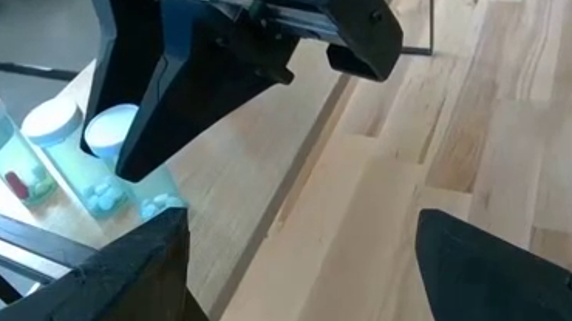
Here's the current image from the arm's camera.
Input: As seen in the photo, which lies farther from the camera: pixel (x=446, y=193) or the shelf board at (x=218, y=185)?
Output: pixel (x=446, y=193)
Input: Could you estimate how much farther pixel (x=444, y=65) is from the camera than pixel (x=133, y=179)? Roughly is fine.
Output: 30 centimeters
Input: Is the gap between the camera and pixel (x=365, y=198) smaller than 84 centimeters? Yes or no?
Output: yes
